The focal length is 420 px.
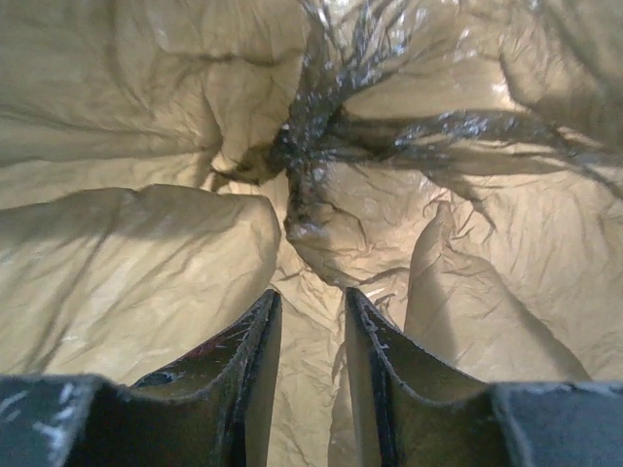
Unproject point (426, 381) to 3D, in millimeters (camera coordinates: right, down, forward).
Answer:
(20, 25, 71)

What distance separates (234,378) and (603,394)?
0.06m

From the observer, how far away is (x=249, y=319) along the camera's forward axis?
0.11 meters

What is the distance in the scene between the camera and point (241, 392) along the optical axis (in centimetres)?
7.3

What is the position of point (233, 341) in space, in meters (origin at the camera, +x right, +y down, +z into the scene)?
(-0.017, 0.024, 0.095)

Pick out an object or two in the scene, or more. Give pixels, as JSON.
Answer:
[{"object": "crumpled film", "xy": [105, 264]}]

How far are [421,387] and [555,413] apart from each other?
0.04 meters

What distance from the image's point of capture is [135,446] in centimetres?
3.8

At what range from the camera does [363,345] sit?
9.5 centimetres

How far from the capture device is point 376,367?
0.266 feet

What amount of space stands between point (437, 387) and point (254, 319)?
0.180 feet

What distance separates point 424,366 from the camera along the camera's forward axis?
0.262ft

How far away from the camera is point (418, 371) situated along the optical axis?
0.08 meters

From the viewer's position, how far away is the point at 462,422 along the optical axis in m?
0.04

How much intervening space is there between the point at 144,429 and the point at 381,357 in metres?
0.05
